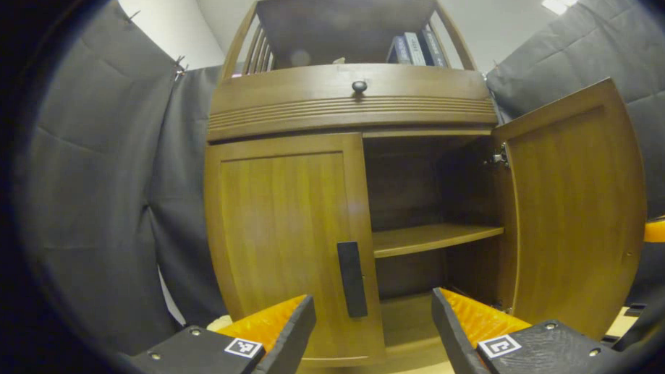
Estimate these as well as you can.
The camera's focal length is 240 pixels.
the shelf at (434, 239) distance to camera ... 42 cm
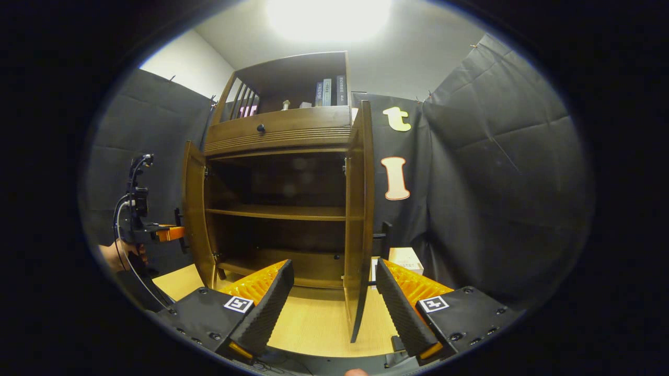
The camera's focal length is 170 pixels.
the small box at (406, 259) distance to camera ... 67 cm
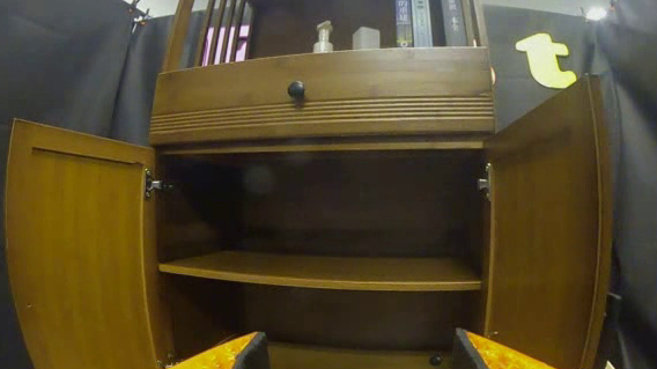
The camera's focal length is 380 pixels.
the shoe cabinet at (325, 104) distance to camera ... 52 cm
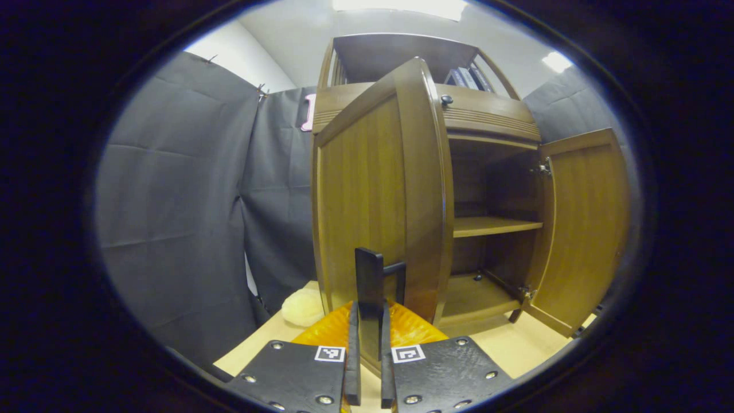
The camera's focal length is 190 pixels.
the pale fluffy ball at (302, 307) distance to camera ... 52 cm
